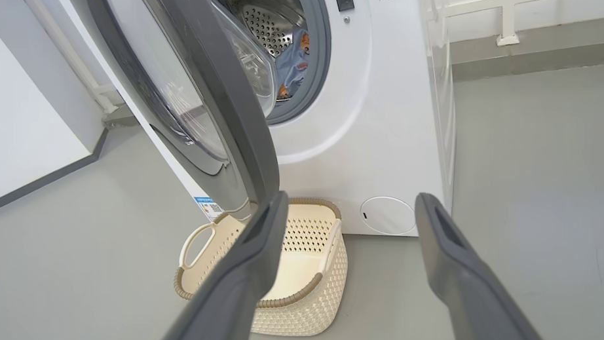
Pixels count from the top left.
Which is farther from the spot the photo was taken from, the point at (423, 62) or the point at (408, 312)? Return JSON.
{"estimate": "point at (408, 312)"}
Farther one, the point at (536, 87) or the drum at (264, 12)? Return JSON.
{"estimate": "point at (536, 87)"}
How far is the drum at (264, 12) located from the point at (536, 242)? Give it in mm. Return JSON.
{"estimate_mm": 714}
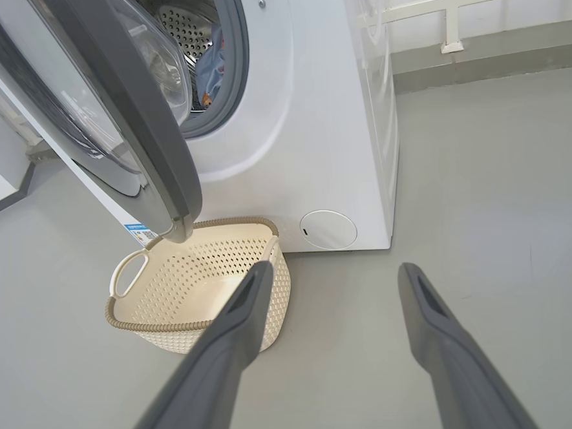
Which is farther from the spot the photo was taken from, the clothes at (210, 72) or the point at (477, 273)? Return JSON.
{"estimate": "clothes at (210, 72)"}
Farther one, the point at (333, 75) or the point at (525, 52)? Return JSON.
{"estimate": "point at (525, 52)"}
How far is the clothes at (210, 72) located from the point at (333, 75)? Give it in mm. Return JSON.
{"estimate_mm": 261}
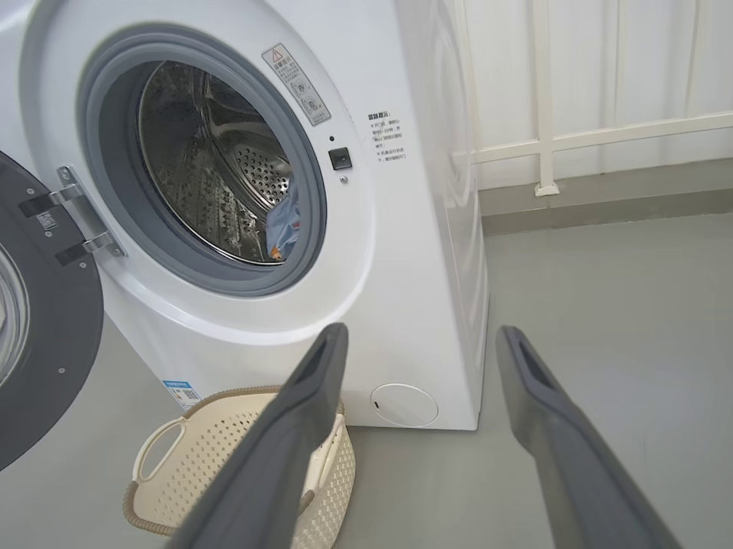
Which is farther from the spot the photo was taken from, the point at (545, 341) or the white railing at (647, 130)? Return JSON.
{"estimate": "white railing at (647, 130)"}
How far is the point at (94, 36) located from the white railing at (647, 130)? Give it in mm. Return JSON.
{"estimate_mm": 1178}
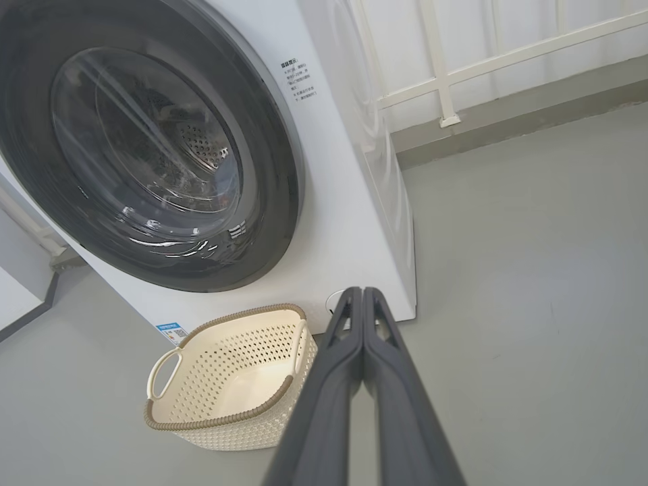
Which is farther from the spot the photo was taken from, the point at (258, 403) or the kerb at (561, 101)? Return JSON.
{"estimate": "kerb at (561, 101)"}
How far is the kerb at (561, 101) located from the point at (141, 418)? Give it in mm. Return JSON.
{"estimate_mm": 1407}
